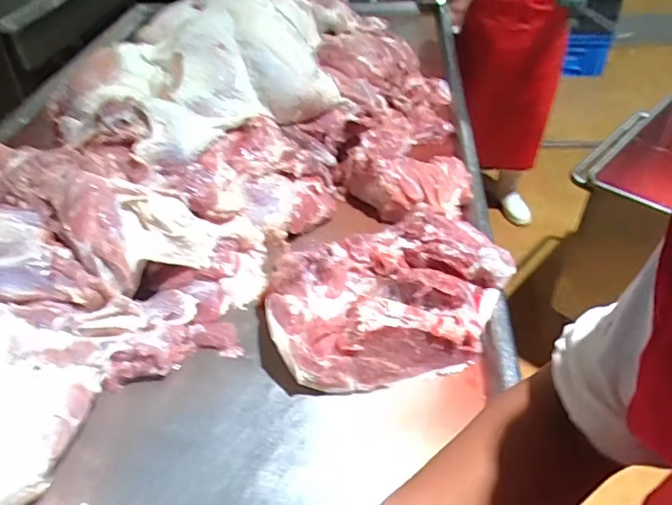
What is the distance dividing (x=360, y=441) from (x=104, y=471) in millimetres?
316

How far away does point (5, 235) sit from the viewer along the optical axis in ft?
2.38

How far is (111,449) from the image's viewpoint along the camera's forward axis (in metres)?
0.67

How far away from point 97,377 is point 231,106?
541 mm

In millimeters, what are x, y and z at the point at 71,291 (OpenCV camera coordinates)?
(-364, 54, 725)

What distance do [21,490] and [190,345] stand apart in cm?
27.0

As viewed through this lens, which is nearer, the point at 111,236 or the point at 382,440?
the point at 382,440

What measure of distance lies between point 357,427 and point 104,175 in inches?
21.17

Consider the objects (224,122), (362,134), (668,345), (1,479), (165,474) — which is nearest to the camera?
(668,345)

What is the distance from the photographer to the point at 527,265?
6.981 feet

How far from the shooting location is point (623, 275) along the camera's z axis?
1.46 metres

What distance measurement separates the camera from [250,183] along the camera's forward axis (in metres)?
0.96

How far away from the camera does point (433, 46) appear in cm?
171.3

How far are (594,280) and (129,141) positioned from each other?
1253mm

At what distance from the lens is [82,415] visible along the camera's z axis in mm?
649

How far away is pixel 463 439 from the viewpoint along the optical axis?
1.246 ft

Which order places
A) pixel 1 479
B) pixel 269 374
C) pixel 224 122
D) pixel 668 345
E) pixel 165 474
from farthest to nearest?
pixel 224 122 → pixel 269 374 → pixel 165 474 → pixel 1 479 → pixel 668 345

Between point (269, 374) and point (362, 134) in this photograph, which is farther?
point (362, 134)

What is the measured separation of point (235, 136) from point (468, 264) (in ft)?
1.61

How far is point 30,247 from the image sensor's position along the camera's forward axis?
0.72 meters

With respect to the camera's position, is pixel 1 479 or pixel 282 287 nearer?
pixel 1 479

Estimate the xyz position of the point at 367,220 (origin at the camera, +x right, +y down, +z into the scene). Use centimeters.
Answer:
(6.0, -6.0, 100.5)

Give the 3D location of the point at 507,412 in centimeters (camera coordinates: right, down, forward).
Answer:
(12.2, 11.4, 37.7)
